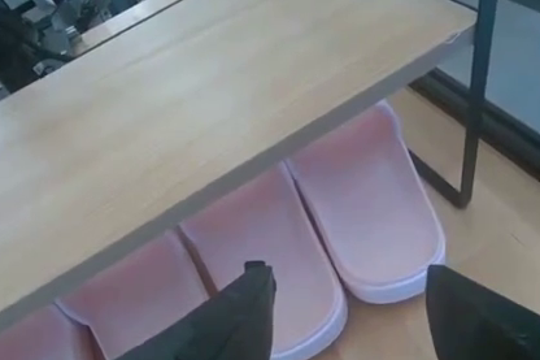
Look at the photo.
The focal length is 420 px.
Prompt: Project the fingertip-to-plank near <155, 109> vector onto the approach axis: how long is it? Give it in mm.
Response: 156 millimeters.

Prompt: Determine if the plank near <155, 109> is positioned left of the end effector. Return a boolean.
Response: True

Prompt: How far do you have to raise or lower the gripper, in its own frame, to point straight at the plank near <155, 109>? Give it in mm.
Response: 33 millimeters up.

